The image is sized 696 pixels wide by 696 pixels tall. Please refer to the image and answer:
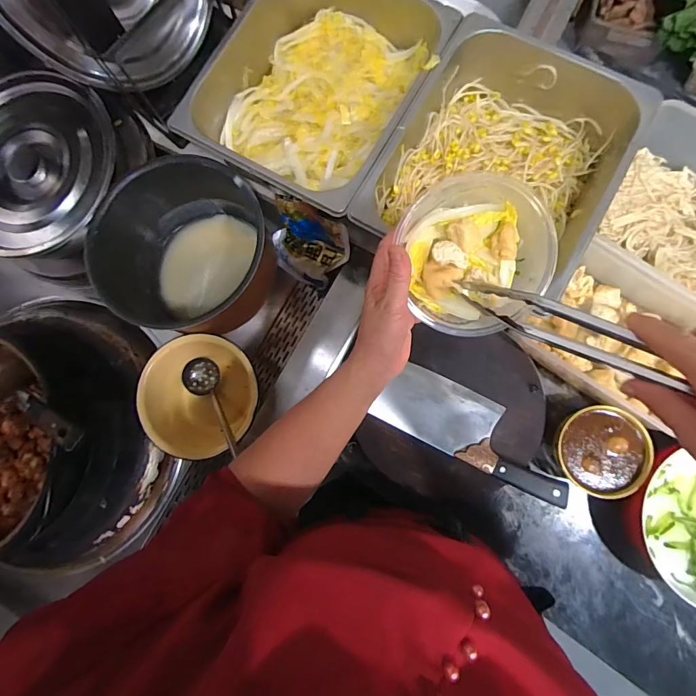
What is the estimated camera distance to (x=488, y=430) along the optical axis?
50.5 centimetres

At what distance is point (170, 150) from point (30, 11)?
20.0 cm

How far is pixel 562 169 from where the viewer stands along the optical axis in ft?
1.73

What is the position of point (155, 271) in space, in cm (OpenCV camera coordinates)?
(-31.0, -12.3, 63.4)

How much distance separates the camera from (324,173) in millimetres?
564

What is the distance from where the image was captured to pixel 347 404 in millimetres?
374

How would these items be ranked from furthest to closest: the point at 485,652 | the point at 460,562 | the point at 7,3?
1. the point at 7,3
2. the point at 460,562
3. the point at 485,652

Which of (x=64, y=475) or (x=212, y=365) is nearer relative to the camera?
(x=64, y=475)

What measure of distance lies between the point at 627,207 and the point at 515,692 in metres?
0.60

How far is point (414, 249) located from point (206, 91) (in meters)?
0.38

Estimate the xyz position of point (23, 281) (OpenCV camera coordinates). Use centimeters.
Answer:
(-68.3, -14.1, 82.9)

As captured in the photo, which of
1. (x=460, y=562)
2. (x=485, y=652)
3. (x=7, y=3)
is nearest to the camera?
(x=485, y=652)

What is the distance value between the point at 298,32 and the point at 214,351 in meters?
0.49

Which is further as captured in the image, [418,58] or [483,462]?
[418,58]

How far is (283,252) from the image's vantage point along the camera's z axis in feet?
2.03

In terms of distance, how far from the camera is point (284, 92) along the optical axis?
58.0 cm

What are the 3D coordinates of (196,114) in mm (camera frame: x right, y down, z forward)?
(-203, -313, 528)

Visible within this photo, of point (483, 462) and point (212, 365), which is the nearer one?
point (483, 462)

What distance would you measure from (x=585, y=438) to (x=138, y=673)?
50.5 centimetres

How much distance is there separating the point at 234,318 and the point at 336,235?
196 millimetres

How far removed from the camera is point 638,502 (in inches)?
18.73

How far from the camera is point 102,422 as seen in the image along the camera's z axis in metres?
0.56

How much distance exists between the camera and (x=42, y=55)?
50.3 centimetres
